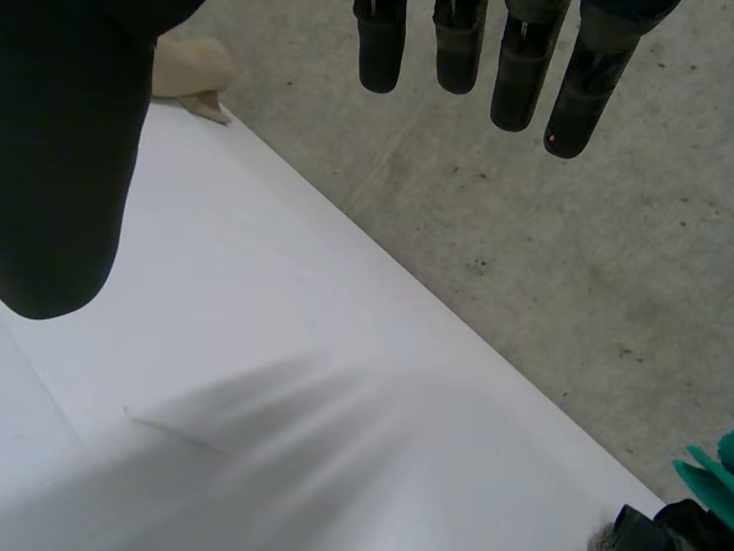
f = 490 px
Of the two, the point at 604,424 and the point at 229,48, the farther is the point at 229,48.
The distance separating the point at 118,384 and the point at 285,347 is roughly 12.0 centimetres.
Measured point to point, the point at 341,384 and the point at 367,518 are 9.8 centimetres apart.
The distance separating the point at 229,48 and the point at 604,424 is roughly 81.0 centimetres.
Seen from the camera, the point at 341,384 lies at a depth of 32.5 centimetres.
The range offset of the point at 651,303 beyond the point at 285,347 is 26.3 centimetres.
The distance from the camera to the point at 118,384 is 21.0 centimetres.
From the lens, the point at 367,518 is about 24.1 centimetres away.
